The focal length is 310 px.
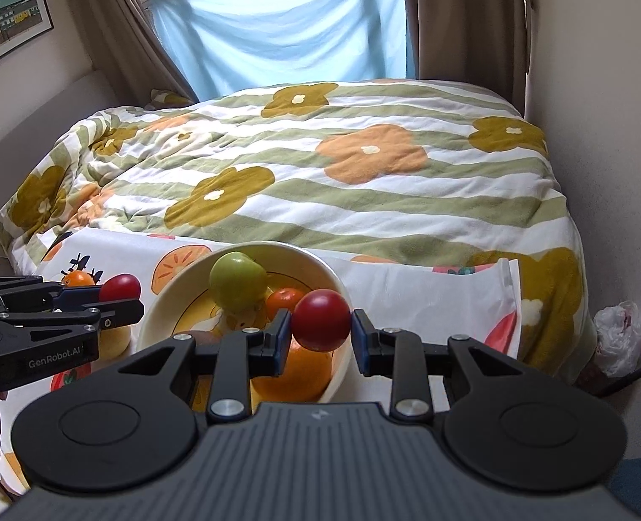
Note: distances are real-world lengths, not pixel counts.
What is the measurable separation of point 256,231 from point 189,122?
784mm

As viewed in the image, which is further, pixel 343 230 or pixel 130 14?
pixel 130 14

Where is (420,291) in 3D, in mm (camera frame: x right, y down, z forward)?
(93, 30, 283)

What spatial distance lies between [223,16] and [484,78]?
4.156 feet

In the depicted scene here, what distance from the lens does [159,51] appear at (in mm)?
1251

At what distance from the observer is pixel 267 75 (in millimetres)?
1389

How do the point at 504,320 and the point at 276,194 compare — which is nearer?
the point at 504,320

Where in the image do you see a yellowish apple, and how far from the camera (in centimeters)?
(114, 341), 26.3 centimeters

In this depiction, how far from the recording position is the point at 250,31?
1.21 m

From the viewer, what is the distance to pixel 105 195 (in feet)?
3.06

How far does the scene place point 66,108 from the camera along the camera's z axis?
1.06 metres

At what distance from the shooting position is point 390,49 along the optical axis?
1188mm

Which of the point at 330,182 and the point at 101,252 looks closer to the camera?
the point at 101,252

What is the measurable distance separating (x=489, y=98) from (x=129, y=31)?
1.77 meters

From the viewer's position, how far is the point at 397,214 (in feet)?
1.98

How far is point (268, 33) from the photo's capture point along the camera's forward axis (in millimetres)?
1215

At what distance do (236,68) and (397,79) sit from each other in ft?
2.86

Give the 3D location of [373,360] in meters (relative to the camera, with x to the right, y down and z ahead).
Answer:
(0.017, 0.033, 0.099)
